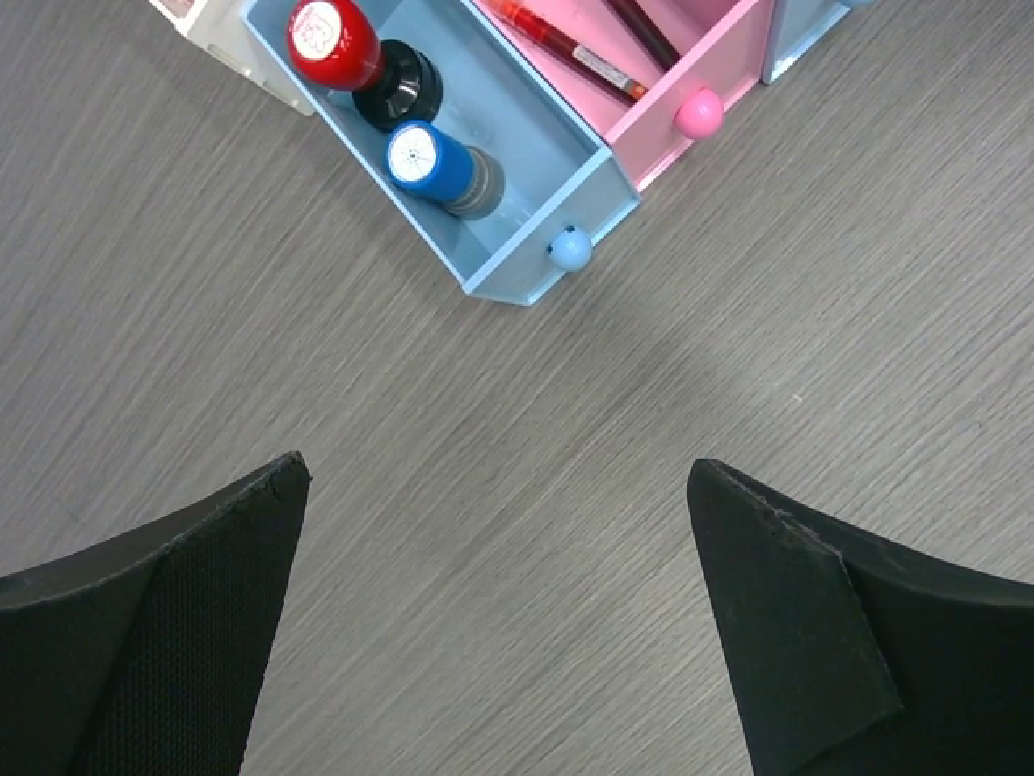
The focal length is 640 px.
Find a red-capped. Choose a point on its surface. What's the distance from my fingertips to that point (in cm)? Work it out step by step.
Where the fingertips would meet: pixel (504, 469), depth ≈ 14.9 cm
Red-capped: pixel (332, 41), depth ≈ 25.1 cm
Ahead = object depth − fingertip depth = 25.1 − 14.9 = 10.2 cm
Right of the fingertips ≈ -7.1 cm
Down from the fingertips ≈ -15.8 cm
Total distance = √(ahead² + right² + down²) = √(10.2² + (-7.1)² + (-15.8)²) = 20.1 cm
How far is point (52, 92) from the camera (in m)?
0.397
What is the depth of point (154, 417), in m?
0.380
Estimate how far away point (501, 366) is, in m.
0.317
